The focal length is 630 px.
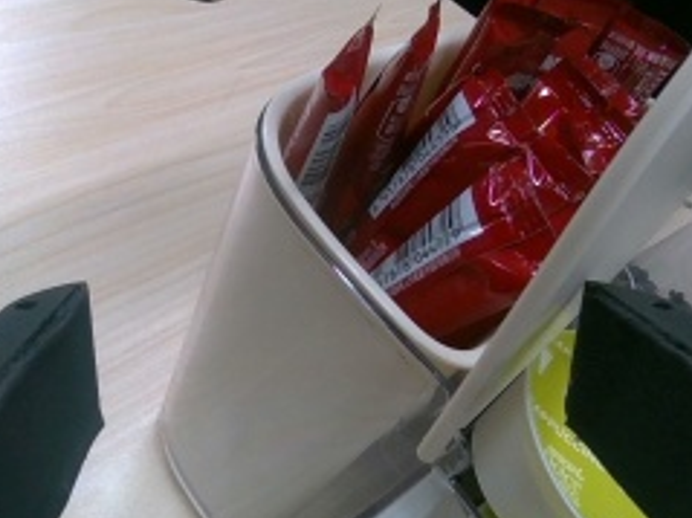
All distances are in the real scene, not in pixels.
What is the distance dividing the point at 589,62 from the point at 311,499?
14.7 centimetres

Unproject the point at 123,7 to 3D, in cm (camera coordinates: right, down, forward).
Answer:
(-14.0, -15.8, 38.4)

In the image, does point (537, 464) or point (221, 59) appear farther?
point (221, 59)

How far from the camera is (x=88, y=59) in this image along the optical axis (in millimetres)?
338

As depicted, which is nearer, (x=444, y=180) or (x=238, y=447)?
(x=444, y=180)

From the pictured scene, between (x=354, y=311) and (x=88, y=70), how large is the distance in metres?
0.282

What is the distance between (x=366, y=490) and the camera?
0.137 meters

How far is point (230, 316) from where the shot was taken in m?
0.154

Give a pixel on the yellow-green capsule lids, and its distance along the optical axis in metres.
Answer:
(583, 487), 0.135 metres

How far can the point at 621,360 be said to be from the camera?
0.284 feet

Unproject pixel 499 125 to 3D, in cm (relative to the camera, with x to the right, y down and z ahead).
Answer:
(3.2, -2.8, 13.9)

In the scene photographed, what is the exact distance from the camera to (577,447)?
14.0 centimetres

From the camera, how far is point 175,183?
0.304m

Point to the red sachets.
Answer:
(464, 177)

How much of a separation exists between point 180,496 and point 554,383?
0.433 feet

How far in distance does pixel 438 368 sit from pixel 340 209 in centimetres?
6.5

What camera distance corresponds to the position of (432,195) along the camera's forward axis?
0.483 feet

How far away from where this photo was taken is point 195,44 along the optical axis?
38.9cm

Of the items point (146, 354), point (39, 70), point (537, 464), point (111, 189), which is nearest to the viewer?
point (537, 464)
